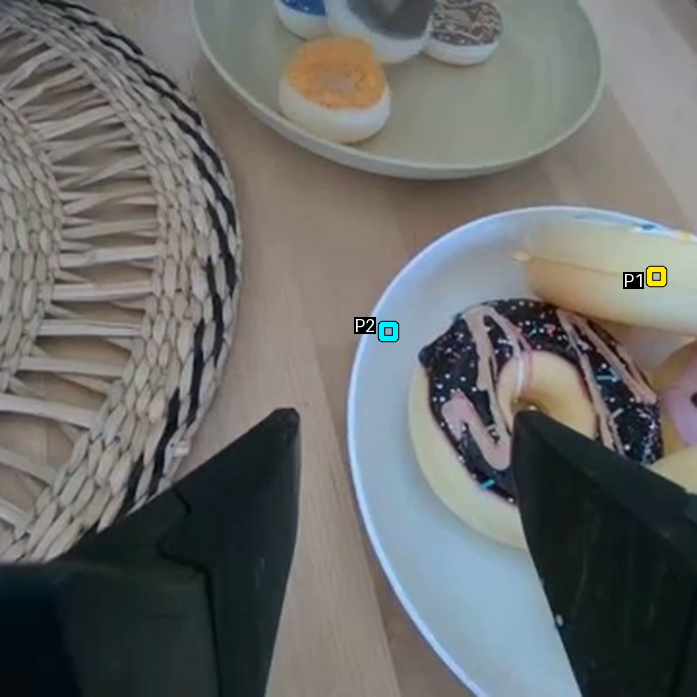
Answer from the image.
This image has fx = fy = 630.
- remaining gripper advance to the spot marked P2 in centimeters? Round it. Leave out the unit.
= 11
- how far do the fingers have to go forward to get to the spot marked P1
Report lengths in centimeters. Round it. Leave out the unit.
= 8
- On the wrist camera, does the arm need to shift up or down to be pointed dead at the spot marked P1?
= up
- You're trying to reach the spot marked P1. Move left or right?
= right
